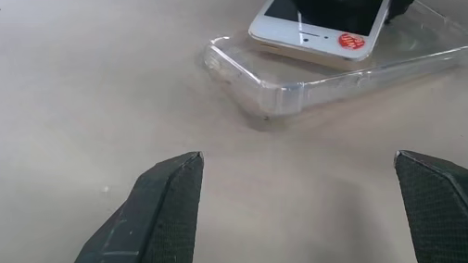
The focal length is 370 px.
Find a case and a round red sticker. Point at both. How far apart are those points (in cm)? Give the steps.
Case: pixel (272, 86), depth ≈ 14.6 cm
Round red sticker: pixel (348, 41), depth ≈ 15.3 cm
Difference across the image ≈ 3.8 cm
Depth difference = 15.3 - 14.6 = 0.7 cm
Straight-line distance = √(difference across the image² + depth difference²) = √(3.8² + 0.7²) = 3.9 cm
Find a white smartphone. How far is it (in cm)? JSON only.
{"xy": [303, 21], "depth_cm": 16.1}
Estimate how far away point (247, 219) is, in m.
0.114
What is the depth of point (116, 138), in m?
0.135
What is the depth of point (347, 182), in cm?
12.4
